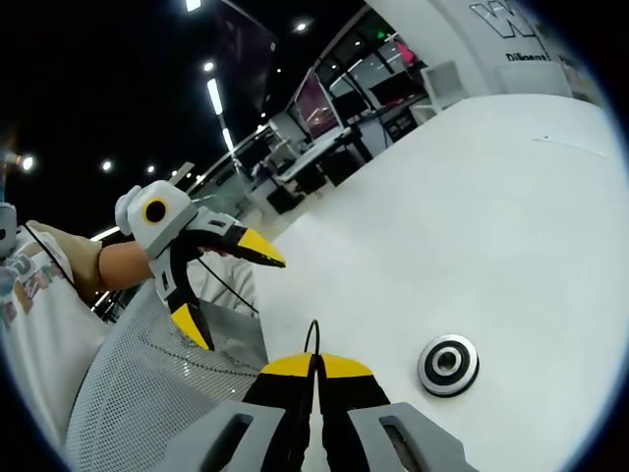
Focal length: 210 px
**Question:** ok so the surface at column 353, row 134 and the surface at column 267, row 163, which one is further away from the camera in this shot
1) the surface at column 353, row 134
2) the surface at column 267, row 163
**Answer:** 2

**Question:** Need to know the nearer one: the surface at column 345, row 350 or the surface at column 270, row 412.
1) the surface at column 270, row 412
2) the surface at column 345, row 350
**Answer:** 1

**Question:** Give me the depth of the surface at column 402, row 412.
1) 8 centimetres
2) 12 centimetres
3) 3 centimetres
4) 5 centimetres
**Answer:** 4

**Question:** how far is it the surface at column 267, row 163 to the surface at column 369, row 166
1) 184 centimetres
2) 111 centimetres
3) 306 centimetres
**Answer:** 3

